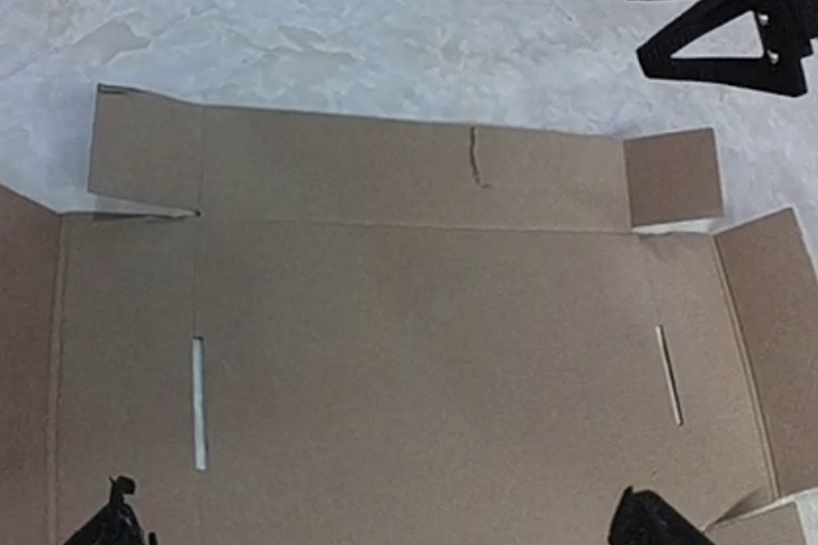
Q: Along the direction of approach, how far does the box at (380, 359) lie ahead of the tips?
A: 0.190 m.
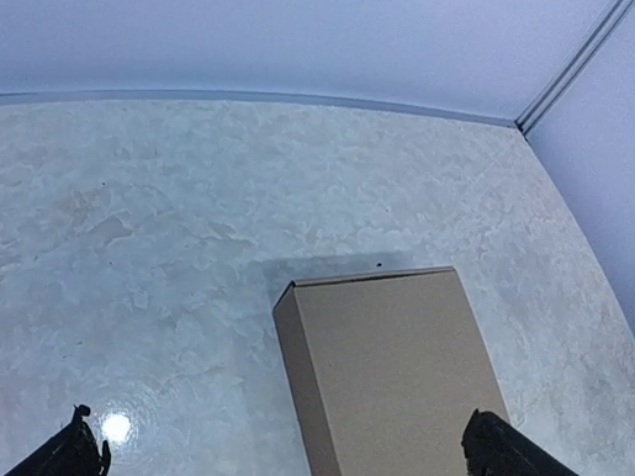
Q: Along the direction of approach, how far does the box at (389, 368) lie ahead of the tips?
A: 0.192 m.
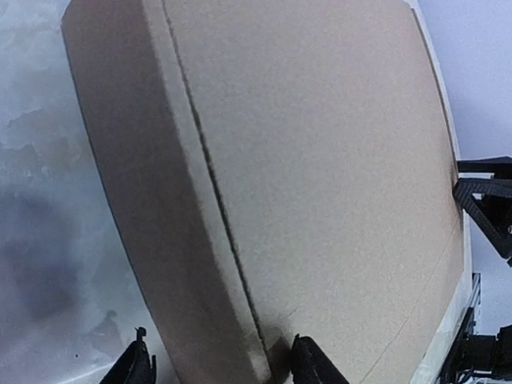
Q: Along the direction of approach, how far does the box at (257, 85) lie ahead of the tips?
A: 0.035 m.
